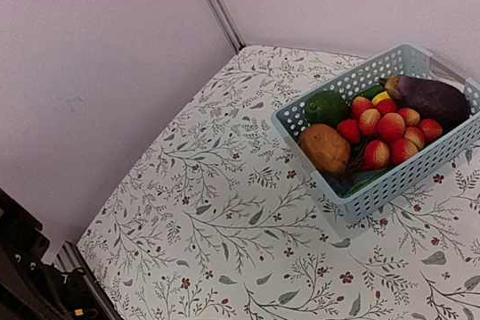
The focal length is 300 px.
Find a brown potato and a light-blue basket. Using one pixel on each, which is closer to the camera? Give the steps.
Brown potato: pixel (322, 144), depth ≈ 40.8 cm
Light-blue basket: pixel (408, 60), depth ≈ 47.4 cm
Depths: 40.8 < 47.4
Answer: brown potato
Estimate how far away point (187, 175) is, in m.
0.588
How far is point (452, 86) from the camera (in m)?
0.389
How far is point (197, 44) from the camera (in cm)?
73.2
